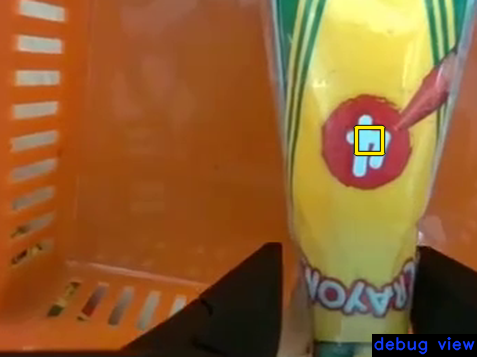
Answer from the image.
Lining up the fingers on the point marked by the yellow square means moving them 0.1 cm to the right and 3.7 cm up.
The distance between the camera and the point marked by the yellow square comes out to 7.2 cm.
